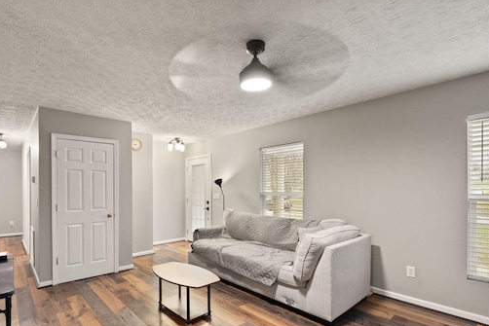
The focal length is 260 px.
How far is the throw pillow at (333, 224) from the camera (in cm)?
330.5
